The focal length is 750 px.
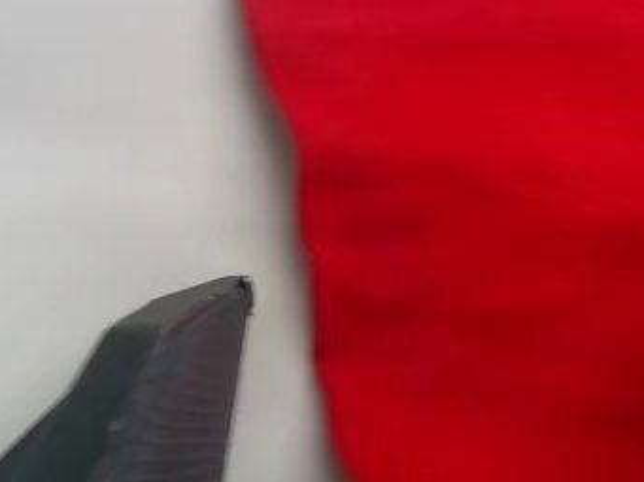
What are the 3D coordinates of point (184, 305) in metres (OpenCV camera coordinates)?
(-0.015, 0.007, 0.082)

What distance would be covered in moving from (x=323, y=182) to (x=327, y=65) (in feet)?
0.07

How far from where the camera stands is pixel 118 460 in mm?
63

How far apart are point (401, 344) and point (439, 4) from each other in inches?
2.25

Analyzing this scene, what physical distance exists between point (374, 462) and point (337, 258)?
1.11 inches

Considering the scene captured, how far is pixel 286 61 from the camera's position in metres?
0.12

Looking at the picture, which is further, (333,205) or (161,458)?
(333,205)

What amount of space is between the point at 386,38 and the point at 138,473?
7.6cm

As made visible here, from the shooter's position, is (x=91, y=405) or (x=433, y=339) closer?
(x=91, y=405)

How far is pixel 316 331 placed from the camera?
10.2 cm

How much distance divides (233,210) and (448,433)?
1.69 inches

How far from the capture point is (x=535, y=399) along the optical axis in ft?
0.31

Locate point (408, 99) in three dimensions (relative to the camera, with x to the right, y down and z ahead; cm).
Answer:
(1.3, -2.1, 11.2)

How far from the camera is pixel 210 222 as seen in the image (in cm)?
10.8

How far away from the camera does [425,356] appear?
9.8 cm

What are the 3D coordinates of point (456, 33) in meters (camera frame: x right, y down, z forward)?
(0.022, -0.034, 0.118)

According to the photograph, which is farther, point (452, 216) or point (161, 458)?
point (452, 216)

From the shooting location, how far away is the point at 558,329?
97mm

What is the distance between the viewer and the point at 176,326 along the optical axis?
7.6 cm

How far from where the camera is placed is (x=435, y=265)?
101 millimetres

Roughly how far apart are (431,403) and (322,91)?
1.95 inches
